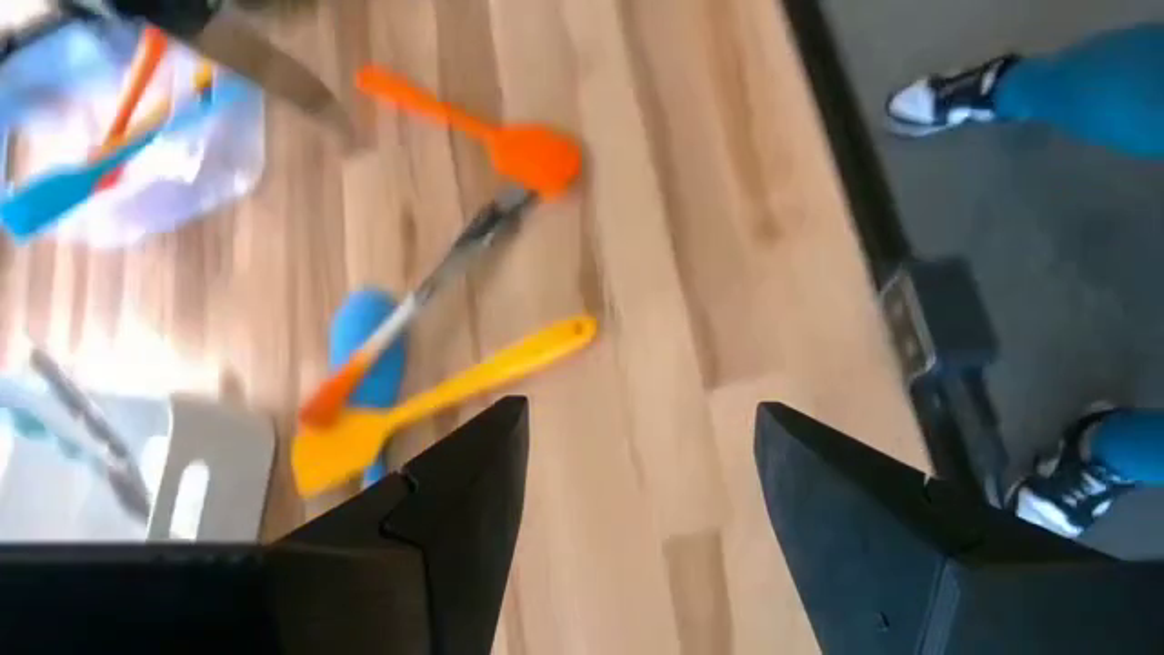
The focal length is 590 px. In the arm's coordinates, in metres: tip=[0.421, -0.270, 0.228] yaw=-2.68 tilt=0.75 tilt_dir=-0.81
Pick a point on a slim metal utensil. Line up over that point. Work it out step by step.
Slim metal utensil: at (455, 255)
Spot straight below the gripper: (721, 510)
Offset right in the image ≈ -0.147 m
Offset up in the image ≈ 0.155 m
Image right, in the arm's axes = (cos(yaw), sin(yaw)) = (cos(-2.68), sin(-2.68)) = (-0.895, -0.445)
Image up, in the arm's axes = (-sin(yaw), cos(yaw)) = (0.445, -0.895)
Move = offset right × image right + offset up × image up = -0.147 × (-0.895, -0.445) + 0.155 × (0.445, -0.895) = (0.201, -0.073) m
Goal = tip + move = (0.421, -0.270) + (0.201, -0.073) = (0.622, -0.343) m
Length of the move = √(0.201² + (-0.073)²) = 0.214 m
Lined up before moving (within 0.02 m)? 0.214 ≥ 0.02, so no
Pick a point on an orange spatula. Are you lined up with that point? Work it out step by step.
Orange spatula: at (533, 155)
Spot straight below the gripper: (721, 510)
Offset right in the image ≈ -0.095 m
Offset up in the image ≈ 0.214 m
Image right, in the arm's axes = (cos(yaw), sin(yaw)) = (cos(-2.68), sin(-2.68)) = (-0.895, -0.445)
Image up, in the arm's axes = (-sin(yaw), cos(yaw)) = (0.445, -0.895)
Move = offset right × image right + offset up × image up = -0.095 × (-0.895, -0.445) + 0.214 × (0.445, -0.895) = (0.180, -0.149) m
Goal = tip + move = (0.421, -0.270) + (0.180, -0.149) = (0.601, -0.419) m
Length of the move = √(0.180² + (-0.149)²) = 0.234 m
Lined up (within 0.02 m)? 0.234 ≥ 0.02, so no
